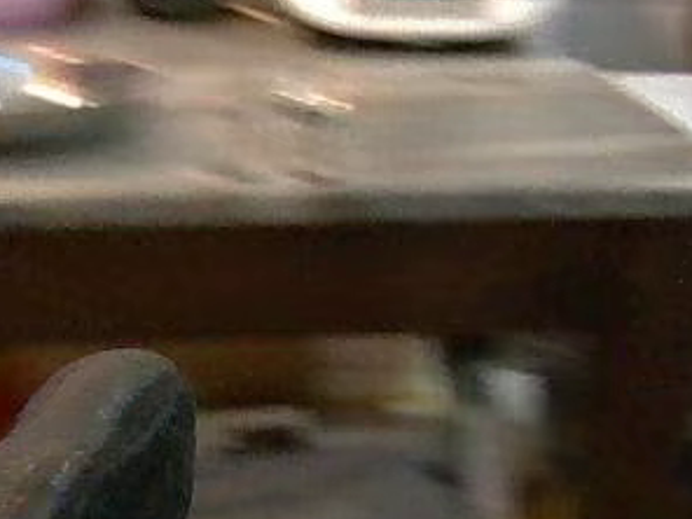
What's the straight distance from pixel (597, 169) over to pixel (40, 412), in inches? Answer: Estimated: 17.8 in.
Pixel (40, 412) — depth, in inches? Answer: I'd say 3.4 in.
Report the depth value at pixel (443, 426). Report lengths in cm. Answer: Close to 107.5 cm.
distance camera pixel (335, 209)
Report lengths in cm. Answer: Depth: 47.9 cm.
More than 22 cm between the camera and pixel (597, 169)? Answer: Yes
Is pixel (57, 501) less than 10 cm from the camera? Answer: Yes
